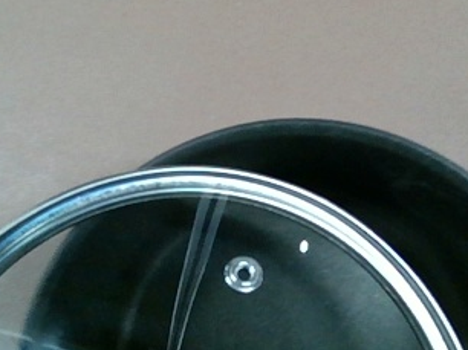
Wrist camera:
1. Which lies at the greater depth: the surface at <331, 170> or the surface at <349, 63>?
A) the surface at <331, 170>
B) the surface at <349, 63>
B
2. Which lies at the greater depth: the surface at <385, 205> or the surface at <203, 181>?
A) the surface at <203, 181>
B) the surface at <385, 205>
B
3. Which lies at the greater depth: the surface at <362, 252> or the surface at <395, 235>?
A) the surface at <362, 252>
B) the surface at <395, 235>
B
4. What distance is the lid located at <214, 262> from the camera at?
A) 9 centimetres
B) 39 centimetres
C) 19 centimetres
C
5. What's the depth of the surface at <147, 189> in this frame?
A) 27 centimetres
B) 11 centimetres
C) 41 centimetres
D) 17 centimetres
D
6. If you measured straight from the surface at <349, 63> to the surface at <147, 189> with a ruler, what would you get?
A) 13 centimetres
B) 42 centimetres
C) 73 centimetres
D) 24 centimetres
A
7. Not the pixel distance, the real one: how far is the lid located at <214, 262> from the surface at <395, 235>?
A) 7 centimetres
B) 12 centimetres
A
